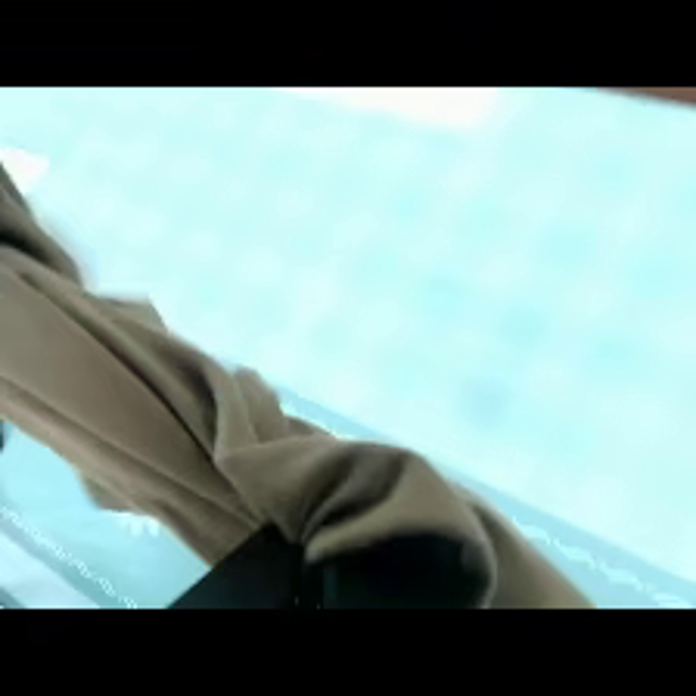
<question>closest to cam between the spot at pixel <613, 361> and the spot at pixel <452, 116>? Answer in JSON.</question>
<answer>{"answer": "spot at pixel <613, 361>"}</answer>
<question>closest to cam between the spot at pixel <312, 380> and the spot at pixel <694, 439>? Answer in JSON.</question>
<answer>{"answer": "spot at pixel <694, 439>"}</answer>
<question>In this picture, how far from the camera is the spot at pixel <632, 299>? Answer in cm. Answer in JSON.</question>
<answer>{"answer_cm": 57.1}</answer>
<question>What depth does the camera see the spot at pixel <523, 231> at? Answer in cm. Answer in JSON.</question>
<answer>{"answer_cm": 62.5}</answer>
